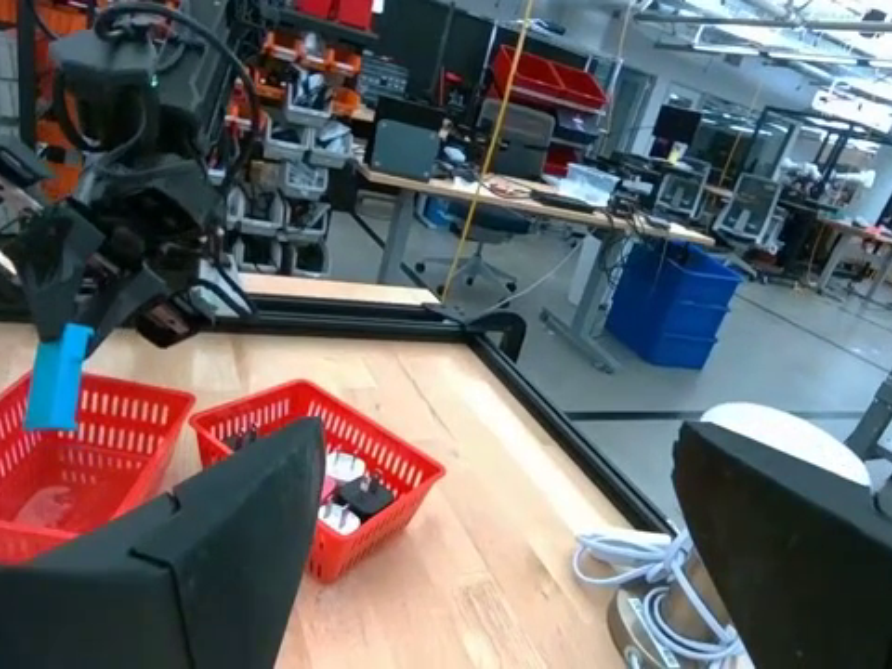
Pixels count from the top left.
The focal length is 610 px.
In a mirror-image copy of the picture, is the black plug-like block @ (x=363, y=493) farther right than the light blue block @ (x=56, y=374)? no
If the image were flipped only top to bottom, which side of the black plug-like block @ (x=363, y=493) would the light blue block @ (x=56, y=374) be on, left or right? left
